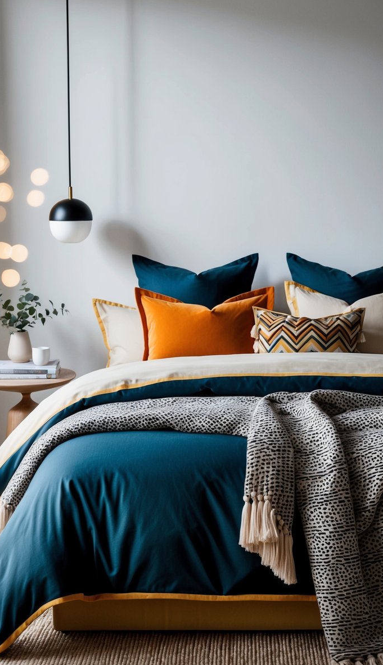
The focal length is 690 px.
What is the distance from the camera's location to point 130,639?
6.57 feet

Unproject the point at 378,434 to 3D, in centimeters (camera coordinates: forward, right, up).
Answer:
(197, 53, -29)

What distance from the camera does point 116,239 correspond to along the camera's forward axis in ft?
11.8

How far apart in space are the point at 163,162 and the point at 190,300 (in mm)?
762

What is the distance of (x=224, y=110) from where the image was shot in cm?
351

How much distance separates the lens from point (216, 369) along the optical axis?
240cm

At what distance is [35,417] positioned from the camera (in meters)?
2.35

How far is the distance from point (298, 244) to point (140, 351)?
103 cm

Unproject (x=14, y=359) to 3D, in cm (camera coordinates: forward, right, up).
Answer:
(331, -85, -13)

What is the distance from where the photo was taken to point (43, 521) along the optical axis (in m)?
1.88

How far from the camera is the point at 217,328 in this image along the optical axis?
3072 millimetres

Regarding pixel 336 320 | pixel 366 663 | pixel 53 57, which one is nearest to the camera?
pixel 366 663

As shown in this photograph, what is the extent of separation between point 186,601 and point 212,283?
172 centimetres

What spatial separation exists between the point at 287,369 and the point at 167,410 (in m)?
0.51

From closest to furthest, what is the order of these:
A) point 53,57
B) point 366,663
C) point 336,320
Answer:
point 366,663
point 336,320
point 53,57

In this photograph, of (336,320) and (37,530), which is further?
(336,320)

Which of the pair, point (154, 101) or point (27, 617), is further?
point (154, 101)

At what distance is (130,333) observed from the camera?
3259mm

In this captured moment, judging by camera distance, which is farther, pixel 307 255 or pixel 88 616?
pixel 307 255

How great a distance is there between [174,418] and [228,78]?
212 centimetres

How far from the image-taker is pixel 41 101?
3.48 m

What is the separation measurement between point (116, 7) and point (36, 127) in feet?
2.37

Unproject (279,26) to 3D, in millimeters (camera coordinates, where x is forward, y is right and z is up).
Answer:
(3457, 441, 1537)
